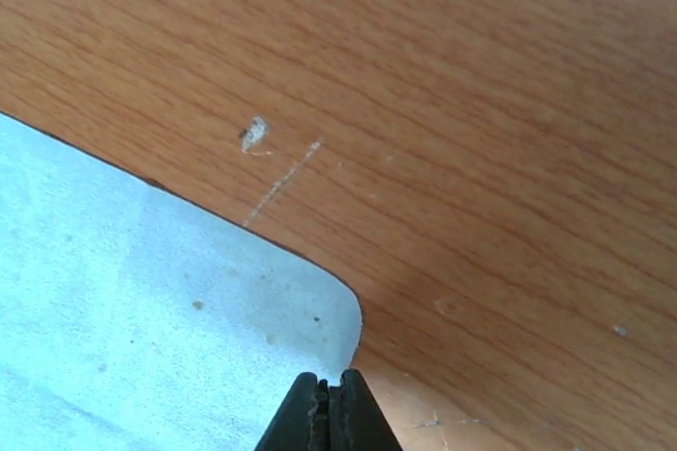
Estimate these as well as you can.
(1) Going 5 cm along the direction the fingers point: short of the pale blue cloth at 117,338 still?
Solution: no
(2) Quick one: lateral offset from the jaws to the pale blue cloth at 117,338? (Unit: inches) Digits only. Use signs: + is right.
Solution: -2.0
